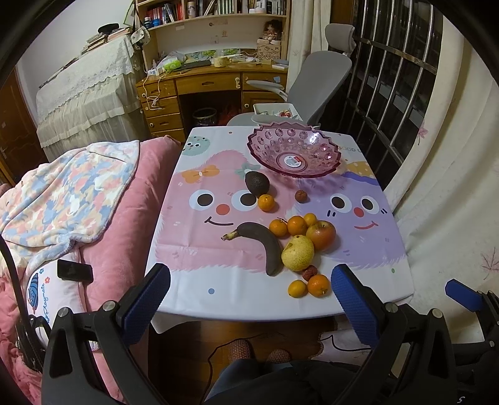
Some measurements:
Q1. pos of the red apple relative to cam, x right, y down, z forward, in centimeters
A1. [14.9, 4.4, 37.2]

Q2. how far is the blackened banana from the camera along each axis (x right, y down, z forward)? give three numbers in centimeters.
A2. [1.5, 4.2, 40.9]

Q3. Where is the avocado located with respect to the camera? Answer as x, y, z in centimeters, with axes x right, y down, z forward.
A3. [2.2, -7.1, 46.1]

